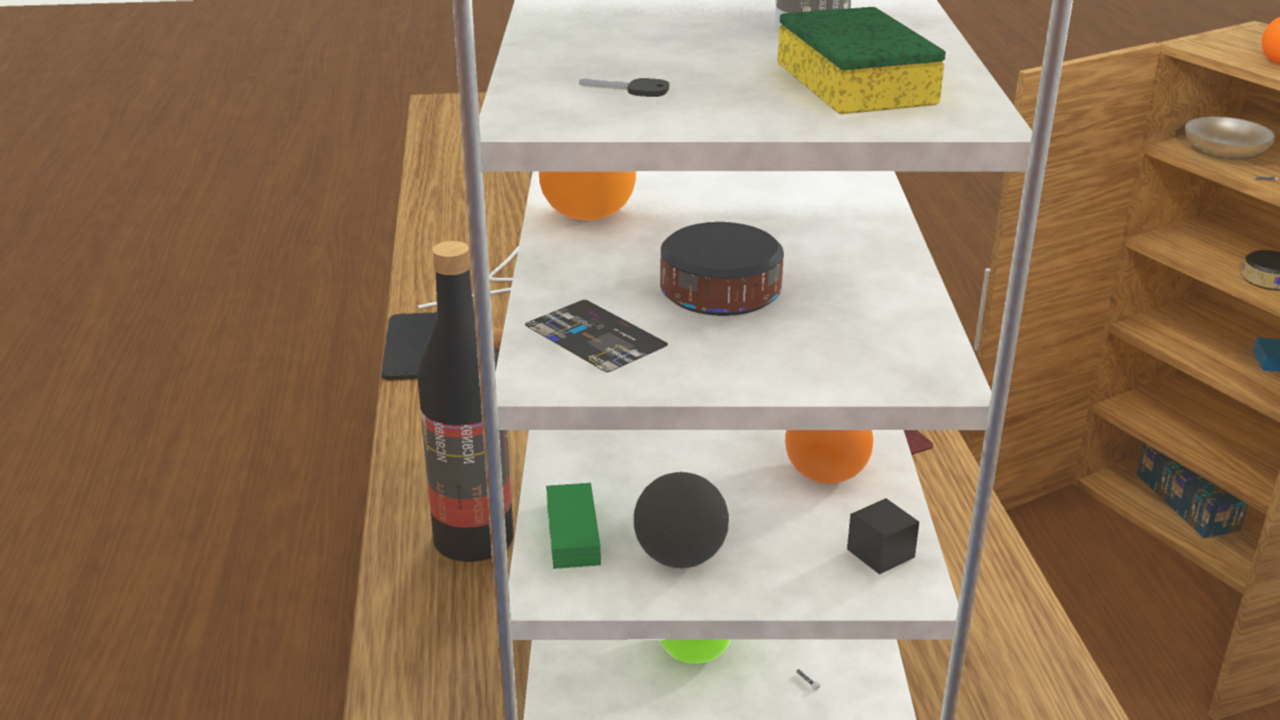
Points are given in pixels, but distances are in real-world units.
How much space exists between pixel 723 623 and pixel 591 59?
1.239ft

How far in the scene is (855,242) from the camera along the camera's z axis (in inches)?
39.14

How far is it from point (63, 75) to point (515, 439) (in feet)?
13.032

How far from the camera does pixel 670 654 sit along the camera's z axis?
1.069m

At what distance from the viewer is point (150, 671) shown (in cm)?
209.9

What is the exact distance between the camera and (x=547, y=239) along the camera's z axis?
0.999 m

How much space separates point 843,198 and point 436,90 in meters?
3.685

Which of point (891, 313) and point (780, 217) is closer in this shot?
point (891, 313)

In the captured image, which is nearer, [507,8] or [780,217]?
[780,217]

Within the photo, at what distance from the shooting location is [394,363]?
152.1 cm

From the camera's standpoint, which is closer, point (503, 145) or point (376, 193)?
point (503, 145)

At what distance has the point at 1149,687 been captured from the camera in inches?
81.42

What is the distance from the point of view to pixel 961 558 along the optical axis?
1.226m

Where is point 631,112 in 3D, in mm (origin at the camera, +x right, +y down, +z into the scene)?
(-5, -140, 750)

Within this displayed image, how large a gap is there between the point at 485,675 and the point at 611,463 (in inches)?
8.52

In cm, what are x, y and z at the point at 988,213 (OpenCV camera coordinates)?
(96.3, -40.5, 365.2)

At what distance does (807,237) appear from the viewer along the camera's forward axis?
39.44 inches
